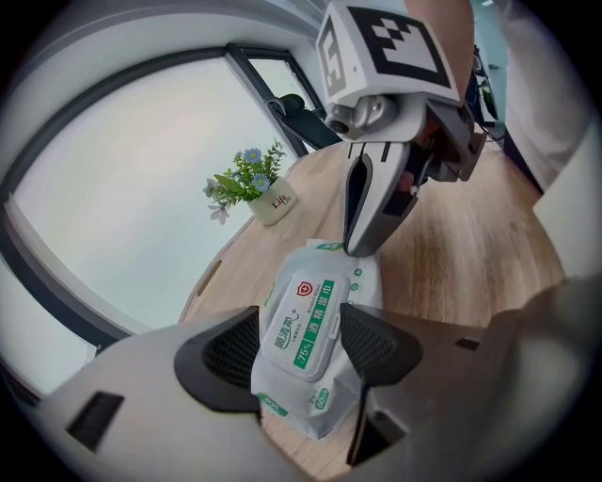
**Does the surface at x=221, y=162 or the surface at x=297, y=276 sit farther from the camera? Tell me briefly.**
The surface at x=221, y=162 sits farther back.

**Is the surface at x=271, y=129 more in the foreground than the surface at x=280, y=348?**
nope

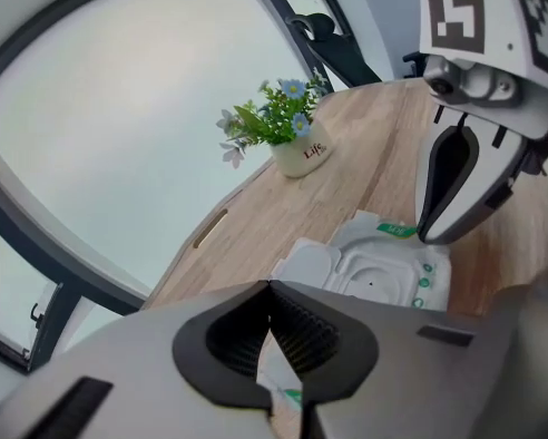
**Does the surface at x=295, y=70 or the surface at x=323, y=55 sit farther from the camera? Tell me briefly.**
The surface at x=295, y=70 sits farther back.

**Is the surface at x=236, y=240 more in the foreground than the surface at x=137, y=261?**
yep

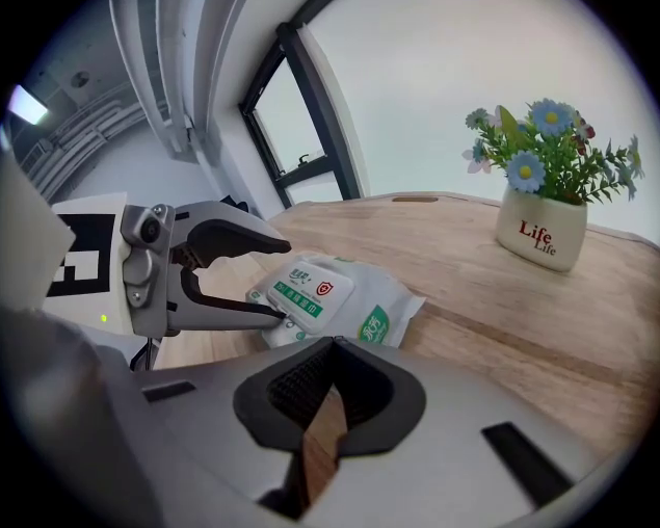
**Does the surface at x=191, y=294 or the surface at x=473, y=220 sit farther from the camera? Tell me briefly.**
The surface at x=473, y=220 sits farther back.

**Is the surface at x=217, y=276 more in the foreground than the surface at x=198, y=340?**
nope

